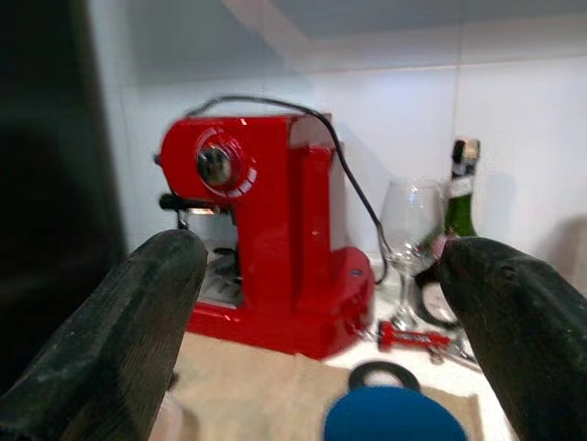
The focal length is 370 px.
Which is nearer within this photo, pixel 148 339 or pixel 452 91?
pixel 148 339

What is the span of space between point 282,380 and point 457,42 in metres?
0.481

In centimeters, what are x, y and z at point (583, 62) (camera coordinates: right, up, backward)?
(36.1, 19.1, -45.8)

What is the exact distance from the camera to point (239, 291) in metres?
0.522

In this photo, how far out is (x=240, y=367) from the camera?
17.04 inches

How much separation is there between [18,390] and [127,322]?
16 millimetres

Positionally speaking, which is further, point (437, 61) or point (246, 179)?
point (437, 61)

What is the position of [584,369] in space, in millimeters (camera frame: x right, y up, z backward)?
(44, -23, -56)

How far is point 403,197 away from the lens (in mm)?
447

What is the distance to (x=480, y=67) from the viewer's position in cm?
49.2

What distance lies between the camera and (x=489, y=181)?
520 millimetres

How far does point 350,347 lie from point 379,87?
360mm

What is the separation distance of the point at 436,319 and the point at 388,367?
9.3 cm

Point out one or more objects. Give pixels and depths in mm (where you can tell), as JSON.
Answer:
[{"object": "blue cap", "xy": [394, 418]}, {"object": "wine glass", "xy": [410, 239]}, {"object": "dark bottle", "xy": [461, 197], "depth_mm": 459}, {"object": "red coffee machine", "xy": [266, 257], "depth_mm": 418}]

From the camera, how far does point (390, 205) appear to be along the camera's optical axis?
0.458 metres

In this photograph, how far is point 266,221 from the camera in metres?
0.410

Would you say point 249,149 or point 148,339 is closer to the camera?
point 148,339

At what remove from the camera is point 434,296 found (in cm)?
45.6
